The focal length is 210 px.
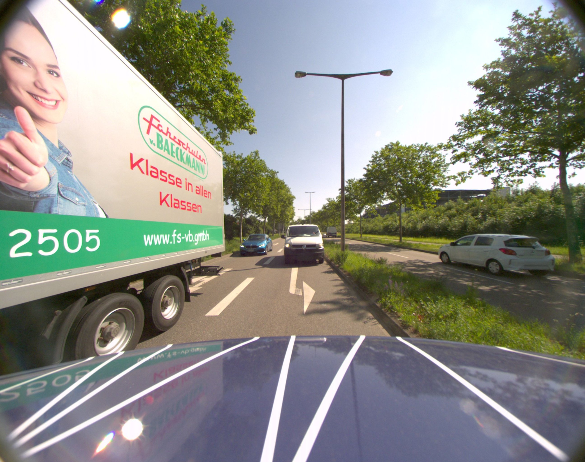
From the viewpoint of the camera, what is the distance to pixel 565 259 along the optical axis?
5.64 metres

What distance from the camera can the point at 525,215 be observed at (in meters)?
20.3

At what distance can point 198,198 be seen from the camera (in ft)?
13.8

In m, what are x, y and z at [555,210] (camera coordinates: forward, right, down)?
(19.36, 24.69, -2.12)

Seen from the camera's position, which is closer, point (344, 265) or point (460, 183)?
point (344, 265)

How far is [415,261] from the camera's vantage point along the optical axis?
11363 millimetres

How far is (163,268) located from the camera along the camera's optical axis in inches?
122

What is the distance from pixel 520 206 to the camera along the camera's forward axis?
79.5 feet

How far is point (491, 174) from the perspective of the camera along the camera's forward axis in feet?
39.0

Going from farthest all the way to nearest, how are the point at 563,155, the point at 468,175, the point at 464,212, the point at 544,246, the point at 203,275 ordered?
the point at 464,212 > the point at 468,175 > the point at 563,155 > the point at 544,246 > the point at 203,275

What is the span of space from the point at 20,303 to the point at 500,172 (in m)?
16.9

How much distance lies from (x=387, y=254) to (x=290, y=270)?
903cm

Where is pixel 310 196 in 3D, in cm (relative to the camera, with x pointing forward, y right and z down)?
(4542, 379, -810)

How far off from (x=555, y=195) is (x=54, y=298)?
109 feet

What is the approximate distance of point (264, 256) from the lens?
13901 mm

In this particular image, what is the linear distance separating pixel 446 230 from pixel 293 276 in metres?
33.1

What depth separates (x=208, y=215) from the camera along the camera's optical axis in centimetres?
461

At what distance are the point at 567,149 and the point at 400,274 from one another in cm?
975

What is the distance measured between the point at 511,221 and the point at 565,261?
21276mm

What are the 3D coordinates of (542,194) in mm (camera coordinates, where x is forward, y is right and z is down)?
(21601, 26117, -4066)

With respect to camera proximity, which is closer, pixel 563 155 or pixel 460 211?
pixel 563 155

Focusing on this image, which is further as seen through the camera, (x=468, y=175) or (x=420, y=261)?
(x=468, y=175)

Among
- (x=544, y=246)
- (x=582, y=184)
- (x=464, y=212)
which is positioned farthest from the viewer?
(x=464, y=212)
